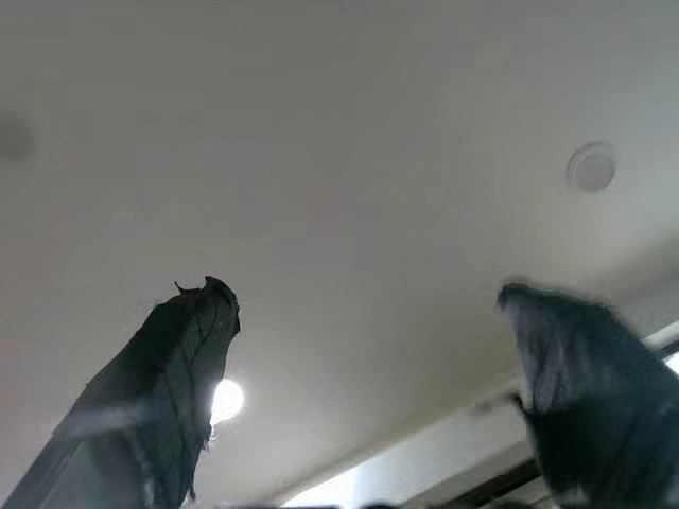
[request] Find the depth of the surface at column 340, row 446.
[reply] The camera is 32.1 inches from the surface at column 340, row 446.
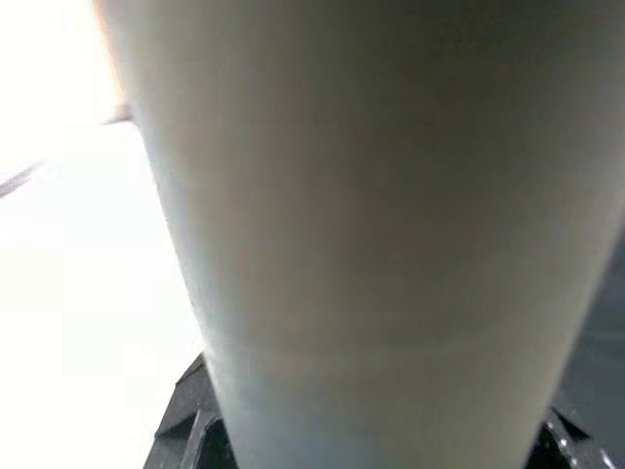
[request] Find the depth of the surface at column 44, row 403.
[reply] The camera is 8.6 inches from the surface at column 44, row 403.
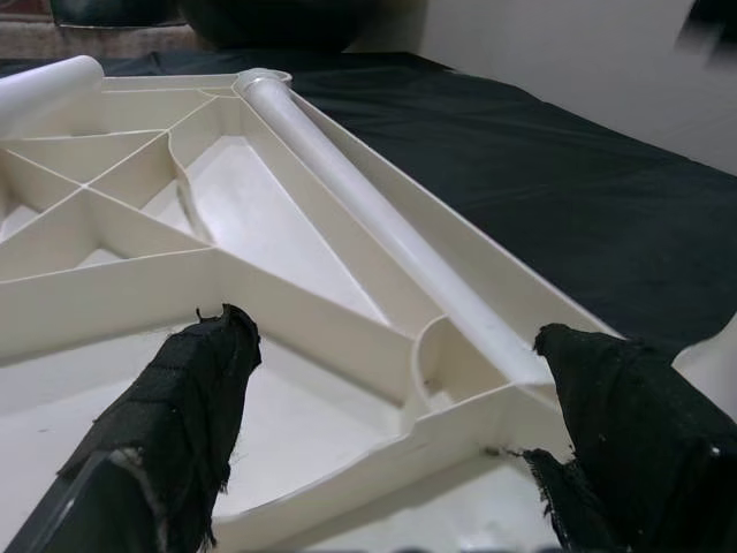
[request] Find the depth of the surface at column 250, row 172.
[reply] The camera is 13.6 inches from the surface at column 250, row 172.
